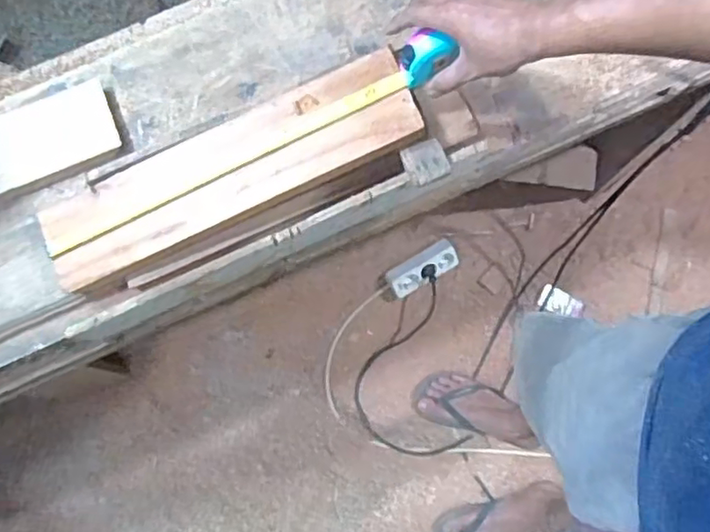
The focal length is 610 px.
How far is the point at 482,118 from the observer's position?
75.6 centimetres

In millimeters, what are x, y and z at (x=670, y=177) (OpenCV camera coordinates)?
(739, -207, 1454)

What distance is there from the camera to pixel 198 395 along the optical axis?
134.7cm

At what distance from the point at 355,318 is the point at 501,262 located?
351 millimetres

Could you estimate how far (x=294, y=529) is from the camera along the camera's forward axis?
128.3 centimetres

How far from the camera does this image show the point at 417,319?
137.2cm

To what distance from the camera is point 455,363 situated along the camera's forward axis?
1.365 meters

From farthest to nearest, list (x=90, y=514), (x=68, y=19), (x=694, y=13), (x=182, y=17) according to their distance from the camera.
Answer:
1. (x=68, y=19)
2. (x=90, y=514)
3. (x=182, y=17)
4. (x=694, y=13)

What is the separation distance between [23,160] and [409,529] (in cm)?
100.8

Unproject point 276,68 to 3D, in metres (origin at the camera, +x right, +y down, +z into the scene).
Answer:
(-0.108, -0.271, 0.833)

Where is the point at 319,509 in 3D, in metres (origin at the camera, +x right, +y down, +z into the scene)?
(-0.075, 0.515, 1.284)

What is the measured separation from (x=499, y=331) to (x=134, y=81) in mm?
917

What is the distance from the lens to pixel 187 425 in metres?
1.343

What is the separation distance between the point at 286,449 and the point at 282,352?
0.209 metres

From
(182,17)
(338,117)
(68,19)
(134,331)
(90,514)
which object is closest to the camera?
(338,117)

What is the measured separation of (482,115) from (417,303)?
66.9 centimetres

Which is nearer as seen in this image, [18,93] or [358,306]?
[18,93]

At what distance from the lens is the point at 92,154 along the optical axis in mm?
789

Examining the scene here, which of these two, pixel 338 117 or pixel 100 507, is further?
pixel 100 507

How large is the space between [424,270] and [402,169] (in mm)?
635

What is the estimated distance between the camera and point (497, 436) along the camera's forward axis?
129.8cm

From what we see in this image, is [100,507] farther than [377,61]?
Yes

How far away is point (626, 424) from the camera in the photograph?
19.86 inches
